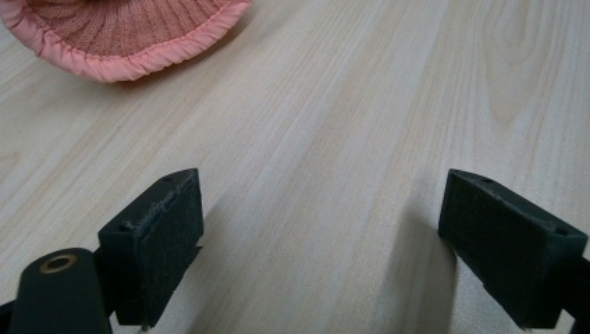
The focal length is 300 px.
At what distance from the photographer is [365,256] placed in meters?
0.100

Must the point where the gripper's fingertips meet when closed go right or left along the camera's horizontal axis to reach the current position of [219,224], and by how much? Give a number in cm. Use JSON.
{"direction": "left", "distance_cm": 3.6}

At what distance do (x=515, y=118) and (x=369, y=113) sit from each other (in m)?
0.062

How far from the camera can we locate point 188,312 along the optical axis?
9.2 cm

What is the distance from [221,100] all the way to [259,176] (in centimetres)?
4.0

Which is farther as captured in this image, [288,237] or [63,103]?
[63,103]

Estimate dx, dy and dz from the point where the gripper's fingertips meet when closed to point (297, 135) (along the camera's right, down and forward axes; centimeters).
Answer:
(-0.9, -2.0, 0.8)

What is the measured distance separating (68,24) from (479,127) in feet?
0.533

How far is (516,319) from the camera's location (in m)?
0.066

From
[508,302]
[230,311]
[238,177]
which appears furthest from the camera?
[238,177]

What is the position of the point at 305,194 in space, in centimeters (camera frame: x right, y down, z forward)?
(0.4, 1.0, 11.0)

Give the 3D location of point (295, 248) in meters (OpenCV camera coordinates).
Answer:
(0.000, 0.027, 0.101)

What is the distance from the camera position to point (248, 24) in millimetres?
153

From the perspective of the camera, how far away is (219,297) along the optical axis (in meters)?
0.094

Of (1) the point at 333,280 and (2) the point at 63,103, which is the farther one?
(2) the point at 63,103

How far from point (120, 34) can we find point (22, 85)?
55mm

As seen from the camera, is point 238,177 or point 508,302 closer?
point 508,302

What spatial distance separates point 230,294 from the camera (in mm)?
94

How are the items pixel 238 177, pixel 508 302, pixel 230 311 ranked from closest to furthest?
pixel 508 302
pixel 230 311
pixel 238 177

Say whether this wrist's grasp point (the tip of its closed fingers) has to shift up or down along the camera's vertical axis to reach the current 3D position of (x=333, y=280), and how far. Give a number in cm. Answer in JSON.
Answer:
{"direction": "down", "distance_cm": 2.9}

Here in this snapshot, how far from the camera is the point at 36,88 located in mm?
132

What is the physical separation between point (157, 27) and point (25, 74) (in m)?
0.067

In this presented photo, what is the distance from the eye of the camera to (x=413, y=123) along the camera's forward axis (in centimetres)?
12.5

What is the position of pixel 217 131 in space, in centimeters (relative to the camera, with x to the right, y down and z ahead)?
(-3.1, -1.4, 12.2)

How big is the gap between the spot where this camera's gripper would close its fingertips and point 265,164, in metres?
0.023

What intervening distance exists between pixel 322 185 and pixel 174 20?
0.096m

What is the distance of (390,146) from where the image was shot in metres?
0.119
